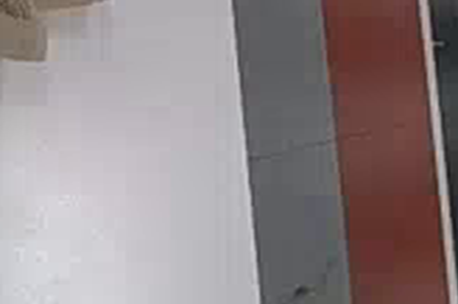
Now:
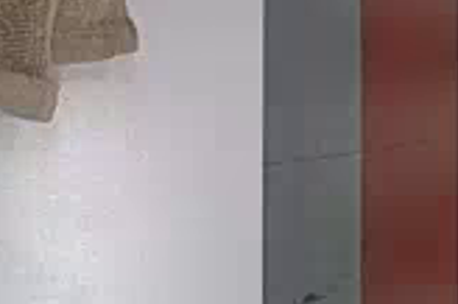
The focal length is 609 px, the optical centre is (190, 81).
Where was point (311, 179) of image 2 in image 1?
[290, 173]
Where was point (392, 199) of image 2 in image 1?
[371, 186]
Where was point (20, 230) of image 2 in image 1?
[16, 176]
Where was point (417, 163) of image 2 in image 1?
[391, 148]
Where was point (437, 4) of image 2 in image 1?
out of view
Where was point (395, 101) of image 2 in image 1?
[363, 90]
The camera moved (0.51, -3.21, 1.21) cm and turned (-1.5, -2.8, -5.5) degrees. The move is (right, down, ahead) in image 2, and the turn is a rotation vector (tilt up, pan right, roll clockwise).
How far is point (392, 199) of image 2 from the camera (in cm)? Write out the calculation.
In image 1: (371, 186)
Lens distortion: small
Without the rotation = (371, 186) rotated by (1.5, 2.8, 5.5) degrees = (393, 190)
Shift in y = 190 - 199 = -9 px, too small to triangulate
Depth ≈ 212.4 cm
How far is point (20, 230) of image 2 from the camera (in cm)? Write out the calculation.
In image 1: (16, 176)
Lens distortion: small
Without the rotation = (16, 176) rotated by (1.5, 2.8, 5.5) degrees = (41, 143)
Shift in y = 143 - 230 = -87 px
Pixels from centre = 143 - 81 = 62 px
Depth = (focal length · move down - pixels from centre · move ahead) / shift = (609 · (-3.21) - 62 · 1.21) / (-87) = (-1954.89 - 75.02) / (-87) = -2029.91 / (-87) = 23.3 cm
